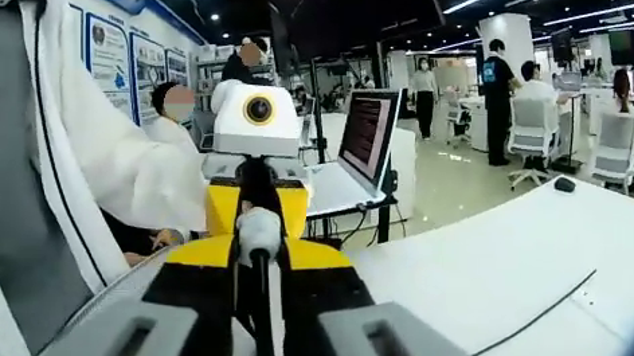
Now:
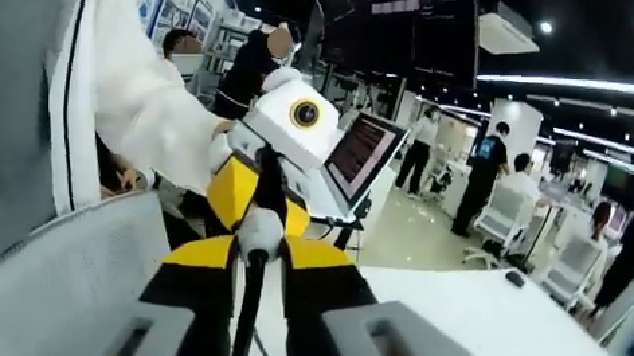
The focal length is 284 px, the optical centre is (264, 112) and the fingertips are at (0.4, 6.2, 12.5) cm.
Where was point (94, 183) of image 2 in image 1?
[119, 255]
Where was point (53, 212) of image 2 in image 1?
[88, 293]
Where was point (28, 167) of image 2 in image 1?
[51, 260]
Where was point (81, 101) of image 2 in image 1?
[76, 191]
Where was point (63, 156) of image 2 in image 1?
[80, 241]
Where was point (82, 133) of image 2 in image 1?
[88, 217]
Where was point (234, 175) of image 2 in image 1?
[213, 198]
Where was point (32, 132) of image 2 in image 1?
[43, 229]
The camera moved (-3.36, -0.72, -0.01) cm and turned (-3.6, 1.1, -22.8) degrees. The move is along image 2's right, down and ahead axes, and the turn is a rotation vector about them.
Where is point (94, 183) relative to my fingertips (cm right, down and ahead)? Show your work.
Match in image 1: (119, 255)
Lens distortion: too large to triangulate
Estimated depth: about 26.6 cm
Right of the camera: about -18.7 cm
Down from the camera: about 7.9 cm
Offset = (right, down, depth) - fingertips = (-18.7, 7.9, 26.6) - (0.4, 6.2, 12.5) = (-19.1, 1.7, 14.1) cm
Between the fingers? no
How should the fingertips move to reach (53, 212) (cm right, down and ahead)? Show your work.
Match in image 1: (88, 293)
Lens distortion: too large to triangulate
Estimated depth: about 20.5 cm
Right of the camera: about -20.5 cm
Down from the camera: about 9.8 cm
Offset = (right, down, depth) - fingertips = (-20.5, 9.8, 20.5) - (0.4, 6.2, 12.5) = (-20.9, 3.6, 8.0) cm
Between the fingers? no
